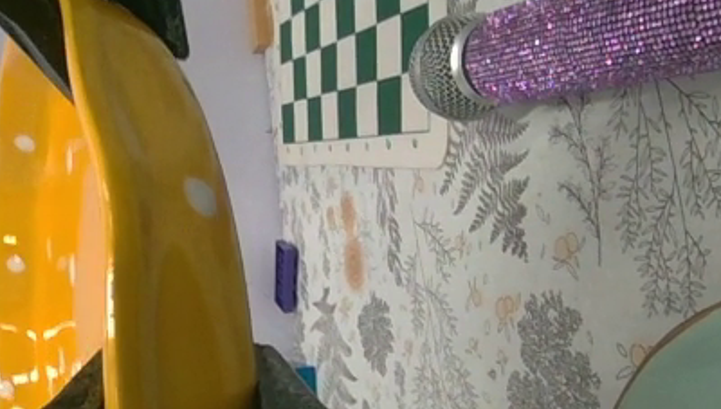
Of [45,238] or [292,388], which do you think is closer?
[292,388]

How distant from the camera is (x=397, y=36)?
509 mm

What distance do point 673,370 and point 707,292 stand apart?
0.038 m

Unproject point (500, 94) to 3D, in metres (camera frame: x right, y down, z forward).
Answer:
(0.055, -0.045, 0.344)

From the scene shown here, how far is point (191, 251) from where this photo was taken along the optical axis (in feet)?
0.348

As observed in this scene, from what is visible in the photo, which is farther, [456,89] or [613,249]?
[456,89]

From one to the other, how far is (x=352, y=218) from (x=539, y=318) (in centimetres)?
23.8

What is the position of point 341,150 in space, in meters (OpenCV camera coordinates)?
(-0.017, -0.041, 0.611)

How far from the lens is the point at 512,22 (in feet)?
1.061

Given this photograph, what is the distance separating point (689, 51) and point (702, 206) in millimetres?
66

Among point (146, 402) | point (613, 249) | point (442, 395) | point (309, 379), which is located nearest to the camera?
point (146, 402)

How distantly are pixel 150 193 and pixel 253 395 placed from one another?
32 millimetres

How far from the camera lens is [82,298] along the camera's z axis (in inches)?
8.23

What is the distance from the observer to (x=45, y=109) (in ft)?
0.699

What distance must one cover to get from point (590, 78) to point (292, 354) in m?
0.515

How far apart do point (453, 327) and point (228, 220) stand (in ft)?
1.179

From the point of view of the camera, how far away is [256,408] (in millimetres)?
110

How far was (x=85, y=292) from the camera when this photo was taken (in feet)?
0.676

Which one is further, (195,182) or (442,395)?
(442,395)

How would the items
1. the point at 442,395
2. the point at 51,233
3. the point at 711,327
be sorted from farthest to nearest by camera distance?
the point at 442,395
the point at 711,327
the point at 51,233

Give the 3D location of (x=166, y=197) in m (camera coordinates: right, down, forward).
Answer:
(-0.027, -0.001, 0.107)

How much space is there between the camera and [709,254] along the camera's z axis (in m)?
0.294

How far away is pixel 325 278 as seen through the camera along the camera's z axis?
2.155 ft
